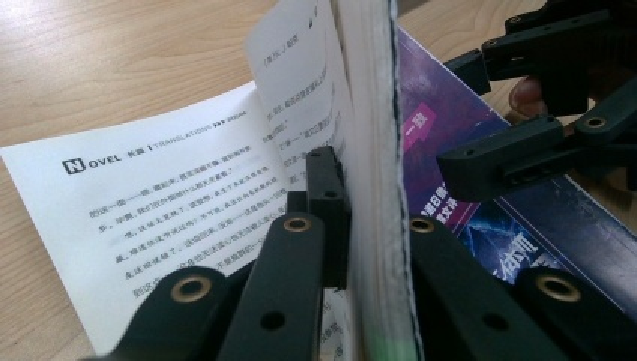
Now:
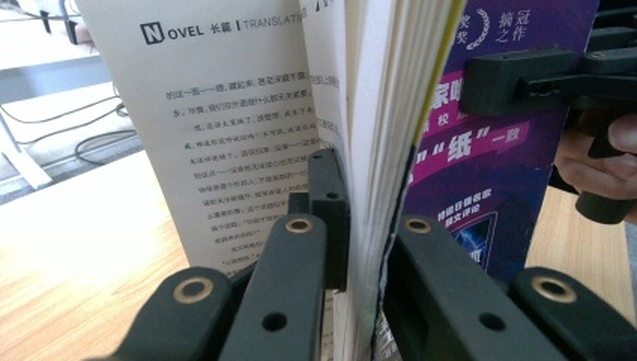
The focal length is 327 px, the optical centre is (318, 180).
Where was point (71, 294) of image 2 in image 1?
out of view
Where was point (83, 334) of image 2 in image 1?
out of view
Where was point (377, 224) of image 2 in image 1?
moved
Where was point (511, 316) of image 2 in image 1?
on the gripper
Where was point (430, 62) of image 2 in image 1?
moved
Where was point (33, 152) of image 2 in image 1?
out of view
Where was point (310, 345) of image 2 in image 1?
on the gripper
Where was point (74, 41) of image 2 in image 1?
out of view
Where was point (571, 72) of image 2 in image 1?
moved
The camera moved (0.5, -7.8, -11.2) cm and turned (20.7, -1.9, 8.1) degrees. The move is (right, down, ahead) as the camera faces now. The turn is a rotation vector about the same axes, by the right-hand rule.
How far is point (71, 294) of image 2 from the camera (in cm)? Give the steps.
Same point in image 1: out of view, so can't triangulate
Depth by eye ≈ 28.5 cm
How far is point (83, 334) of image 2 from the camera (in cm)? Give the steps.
Same point in image 1: out of view, so can't triangulate
Depth by eye ≈ 25.7 cm
